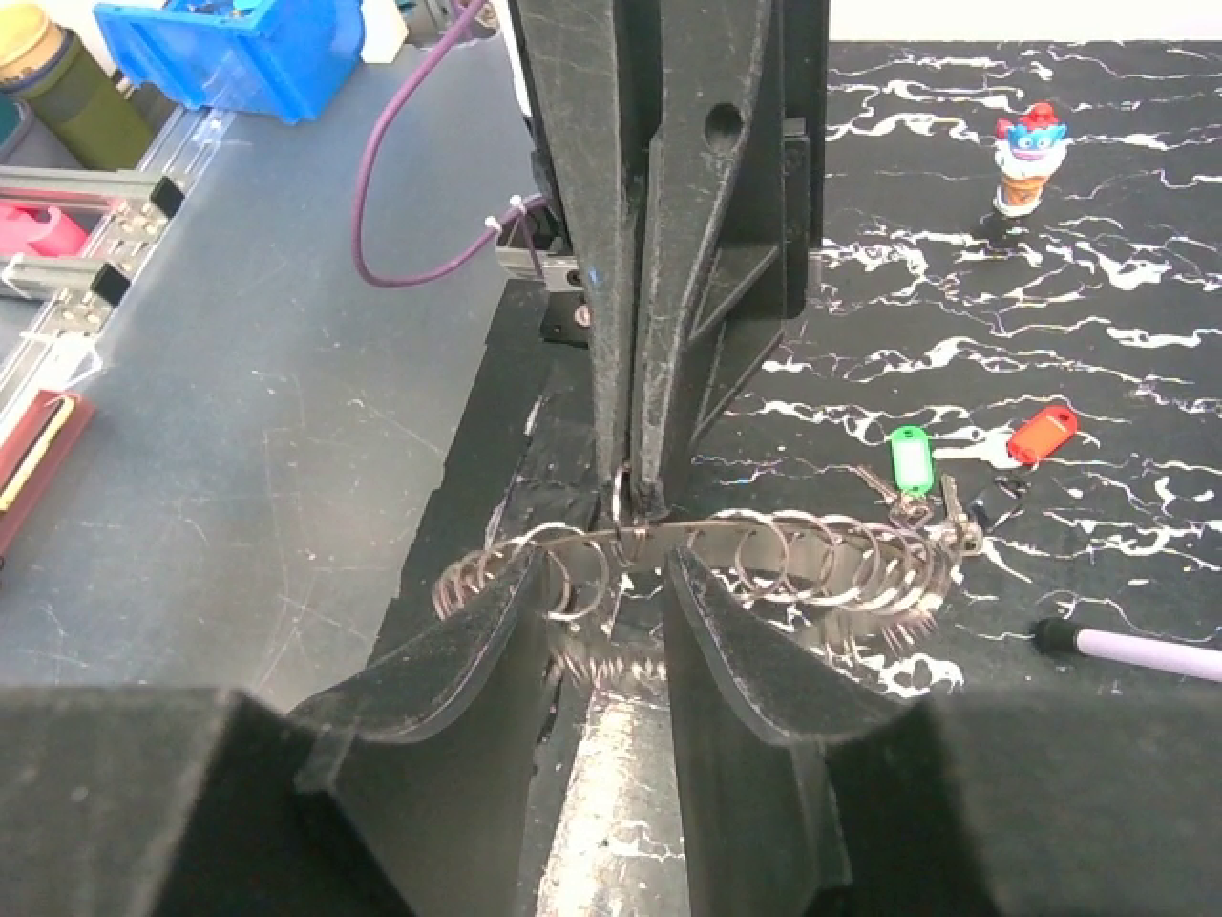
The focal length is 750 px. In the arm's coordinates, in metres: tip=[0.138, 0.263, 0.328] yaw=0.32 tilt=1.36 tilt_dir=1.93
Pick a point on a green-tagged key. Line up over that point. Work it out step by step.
Green-tagged key: at (909, 440)
Spot straight below the gripper: (703, 759)
Error right in the picture ≈ 0.143 m
Error up in the picture ≈ 0.187 m
Picture right, in the arm's axes = (cos(yaw), sin(yaw)) = (cos(0.32), sin(0.32)) = (0.949, 0.315)
Picture up, in the arm's axes = (-sin(yaw), cos(yaw)) = (-0.315, 0.949)
Move = error right × picture right + error up × picture up = 0.143 × (0.949, 0.315) + 0.187 × (-0.315, 0.949) = (0.077, 0.223) m
Goal = tip + move = (0.138, 0.263) + (0.077, 0.223) = (0.215, 0.486) m
Length of the move = √(0.077² + 0.223²) = 0.236 m
Lined up to begin with (within 0.02 m)? 0.236 ≥ 0.02, so no
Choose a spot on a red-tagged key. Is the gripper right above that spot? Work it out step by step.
Red-tagged key: at (1054, 425)
Spot straight below the gripper: (703, 759)
Error right in the picture ≈ 0.231 m
Error up in the picture ≈ 0.188 m
Picture right, in the arm's axes = (cos(yaw), sin(yaw)) = (cos(0.32), sin(0.32)) = (0.949, 0.315)
Picture up, in the arm's axes = (-sin(yaw), cos(yaw)) = (-0.315, 0.949)
Move = error right × picture right + error up × picture up = 0.231 × (0.949, 0.315) + 0.188 × (-0.315, 0.949) = (0.160, 0.251) m
Goal = tip + move = (0.138, 0.263) + (0.160, 0.251) = (0.298, 0.514) m
Length of the move = √(0.160² + 0.251²) = 0.298 m
Lined up (within 0.02 m)? 0.298 ≥ 0.02, so no
